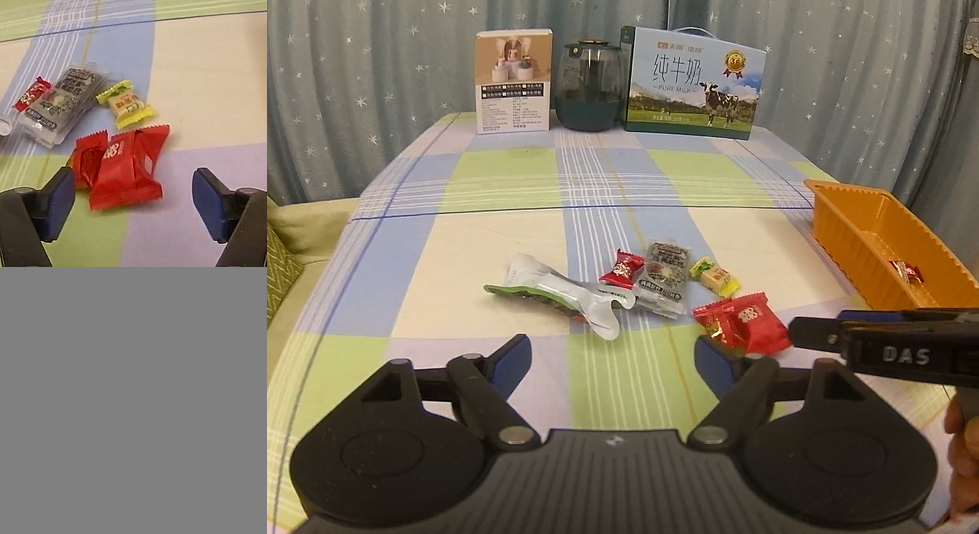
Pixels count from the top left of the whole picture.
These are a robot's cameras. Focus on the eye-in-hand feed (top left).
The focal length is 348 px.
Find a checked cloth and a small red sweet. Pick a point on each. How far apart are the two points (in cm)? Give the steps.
Checked cloth: pixel (226, 68), depth ≈ 29.6 cm
Small red sweet: pixel (31, 93), depth ≈ 29.7 cm
Difference across the image ≈ 17.3 cm
Depth difference = 29.7 - 29.6 = 0.1 cm
Straight-line distance = √(difference across the image² + depth difference²) = √(17.3² + 0.1²) = 17.3 cm
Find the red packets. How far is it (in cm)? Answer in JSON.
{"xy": [122, 163], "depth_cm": 21.5}
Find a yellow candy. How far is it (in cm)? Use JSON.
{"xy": [127, 105], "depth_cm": 27.1}
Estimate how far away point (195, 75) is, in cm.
29.8
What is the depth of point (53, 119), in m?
0.266
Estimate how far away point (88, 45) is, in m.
0.366
